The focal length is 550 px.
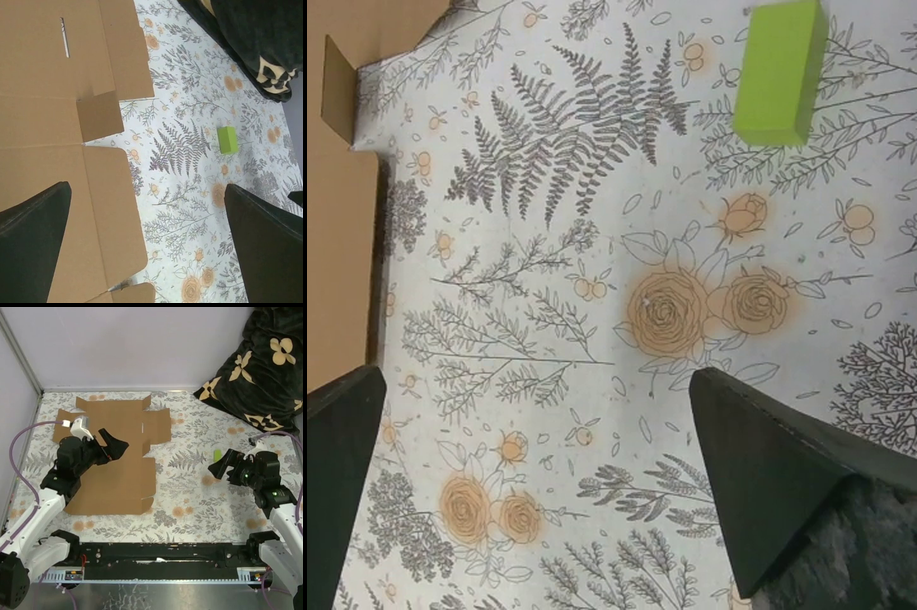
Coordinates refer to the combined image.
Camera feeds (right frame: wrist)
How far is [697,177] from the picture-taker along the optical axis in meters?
0.27

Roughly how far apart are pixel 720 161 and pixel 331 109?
0.27 m

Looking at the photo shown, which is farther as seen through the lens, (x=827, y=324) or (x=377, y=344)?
(x=377, y=344)

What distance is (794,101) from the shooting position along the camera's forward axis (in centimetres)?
22.4

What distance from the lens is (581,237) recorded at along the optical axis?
29.2 cm

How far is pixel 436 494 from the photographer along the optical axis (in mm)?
331

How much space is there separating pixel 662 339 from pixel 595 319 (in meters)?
0.04

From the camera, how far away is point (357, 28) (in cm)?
38.8

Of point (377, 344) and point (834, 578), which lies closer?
point (834, 578)

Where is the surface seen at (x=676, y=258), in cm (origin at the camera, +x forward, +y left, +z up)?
(26.8, -2.9, 2.2)

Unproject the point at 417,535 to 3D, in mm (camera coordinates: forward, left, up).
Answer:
(336, 124, -148)

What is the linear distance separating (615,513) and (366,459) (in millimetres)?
174

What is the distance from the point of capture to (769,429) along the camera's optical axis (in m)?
0.10

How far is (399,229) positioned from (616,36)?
0.18 meters

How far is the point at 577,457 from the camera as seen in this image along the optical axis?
0.29m

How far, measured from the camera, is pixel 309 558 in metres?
0.10

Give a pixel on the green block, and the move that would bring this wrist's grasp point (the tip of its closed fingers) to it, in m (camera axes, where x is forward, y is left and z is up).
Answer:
(780, 74), offset (0.079, -0.086, 0.111)

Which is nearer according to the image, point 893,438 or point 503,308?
point 893,438
